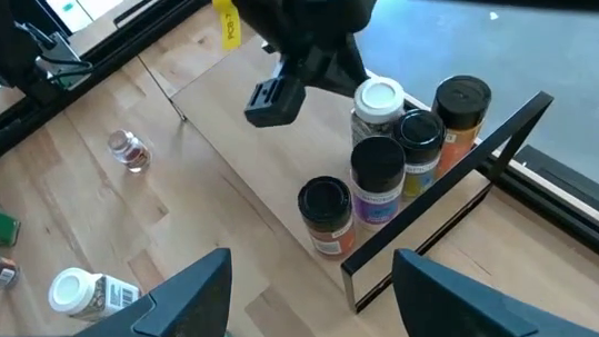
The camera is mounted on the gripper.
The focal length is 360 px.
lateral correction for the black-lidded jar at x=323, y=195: Right.
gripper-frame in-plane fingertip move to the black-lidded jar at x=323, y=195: Right 2.5 centimeters; down 4.5 centimeters.
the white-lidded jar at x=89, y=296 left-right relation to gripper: Left.
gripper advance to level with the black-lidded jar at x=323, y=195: 18.9 centimeters.
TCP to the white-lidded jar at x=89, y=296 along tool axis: 21.4 centimeters.
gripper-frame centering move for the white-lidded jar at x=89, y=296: Left 20.7 centimeters; down 16.4 centimeters.
